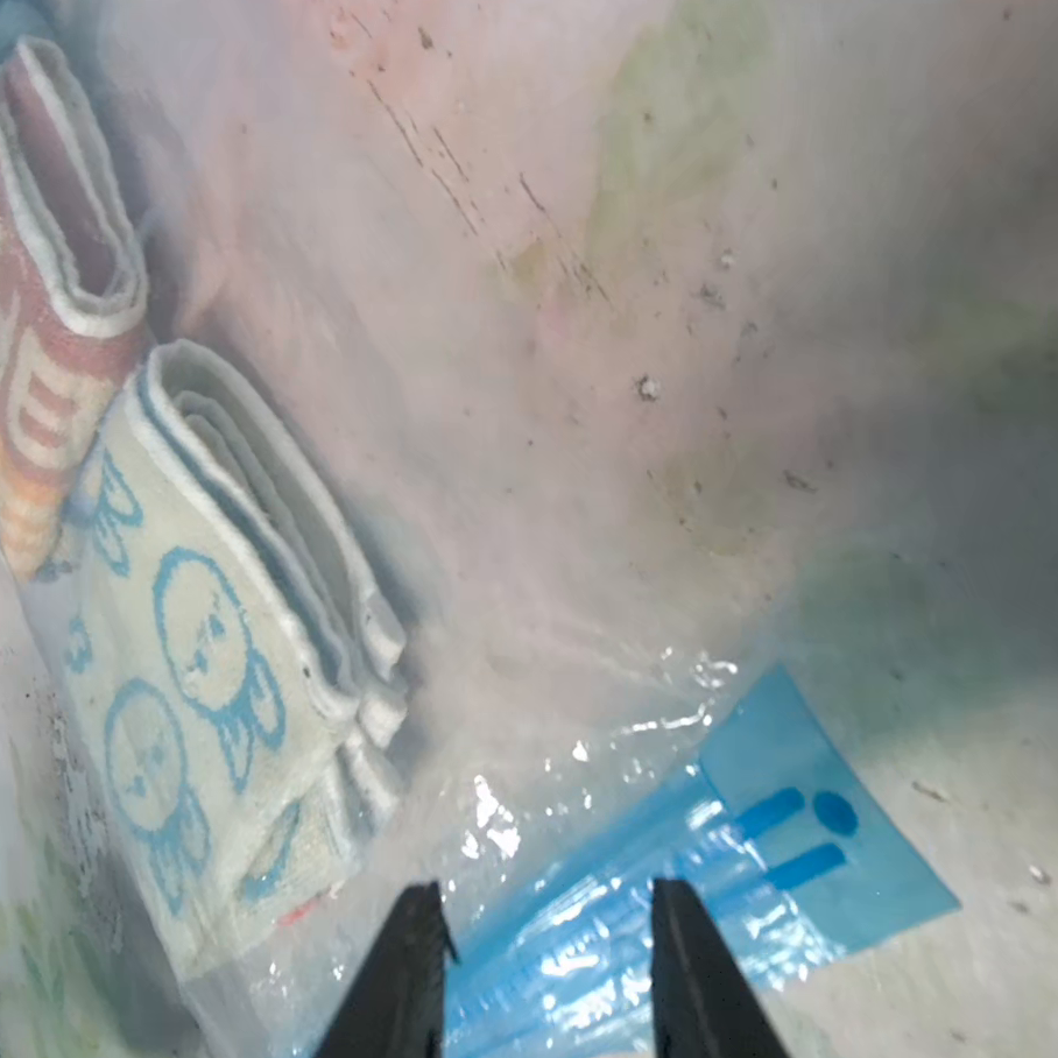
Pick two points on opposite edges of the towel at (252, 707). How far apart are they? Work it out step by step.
True span ≈ 14.1 cm
Edges: (132, 381), (321, 893)
Span in the image = √((321 − 132)² + (893 − 381)²) = 546 px
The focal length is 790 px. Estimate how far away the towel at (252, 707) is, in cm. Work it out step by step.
Distance from the camera = focal length × true span / span in the image = 790 × 14.1 / 546 = 20.4 cm
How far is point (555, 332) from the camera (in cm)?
15.8
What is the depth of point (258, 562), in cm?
20.3
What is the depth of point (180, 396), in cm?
22.3
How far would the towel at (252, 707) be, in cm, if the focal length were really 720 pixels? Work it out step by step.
Distance from the camera = focal length × true span / span in the image = 720 × 14.1 / 546 = 18.6 cm
